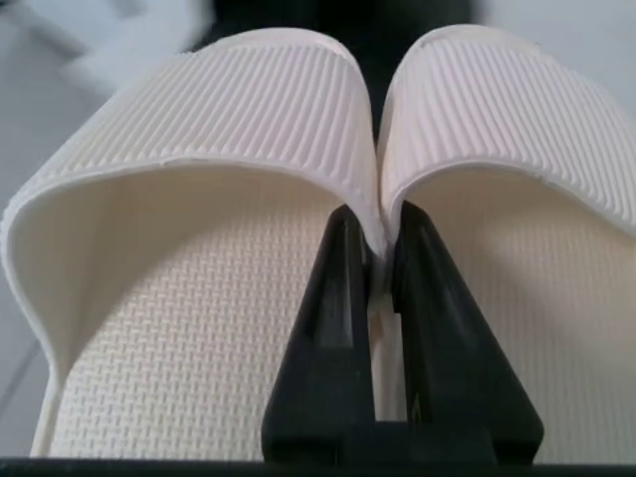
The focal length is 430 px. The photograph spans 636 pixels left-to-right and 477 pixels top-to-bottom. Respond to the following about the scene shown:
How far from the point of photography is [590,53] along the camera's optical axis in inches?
12.17

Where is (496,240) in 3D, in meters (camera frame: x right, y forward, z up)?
(0.060, 0.141, -0.001)

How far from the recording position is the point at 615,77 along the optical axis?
29.7 centimetres

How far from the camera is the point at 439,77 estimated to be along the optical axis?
13.9 cm

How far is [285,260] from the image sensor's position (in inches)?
5.79

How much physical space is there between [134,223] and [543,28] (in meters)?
0.334

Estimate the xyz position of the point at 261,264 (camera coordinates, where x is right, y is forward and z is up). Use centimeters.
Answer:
(-1.9, 14.8, -0.9)

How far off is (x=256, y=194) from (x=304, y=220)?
0.064ft

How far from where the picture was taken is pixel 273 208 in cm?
15.3

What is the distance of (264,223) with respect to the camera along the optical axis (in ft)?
0.501

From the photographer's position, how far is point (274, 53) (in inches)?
6.40

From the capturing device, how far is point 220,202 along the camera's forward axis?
15.5cm

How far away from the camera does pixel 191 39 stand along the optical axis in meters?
0.352

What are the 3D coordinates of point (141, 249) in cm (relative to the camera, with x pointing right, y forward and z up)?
(-5.9, 14.9, -0.4)
